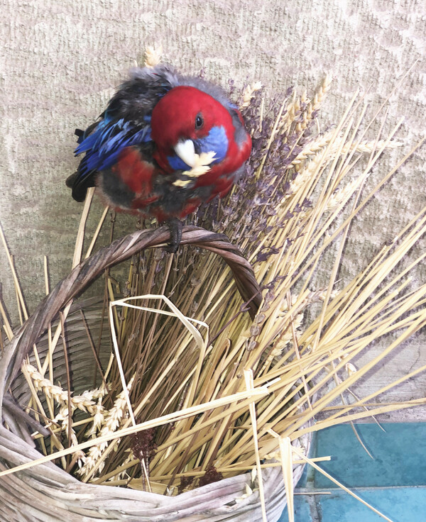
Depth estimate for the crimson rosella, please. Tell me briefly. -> I'd say 48.8 cm.
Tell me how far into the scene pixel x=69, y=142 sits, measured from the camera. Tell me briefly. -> The camera is 64.8 cm from pixel x=69, y=142.
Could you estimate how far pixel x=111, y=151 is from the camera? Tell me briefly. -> Its depth is about 52.2 cm.
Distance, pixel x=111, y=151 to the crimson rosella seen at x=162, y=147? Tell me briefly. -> About 5.3 cm.
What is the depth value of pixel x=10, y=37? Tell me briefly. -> Depth: 61.1 cm.
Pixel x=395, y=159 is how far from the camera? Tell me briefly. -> Depth: 67.8 cm.
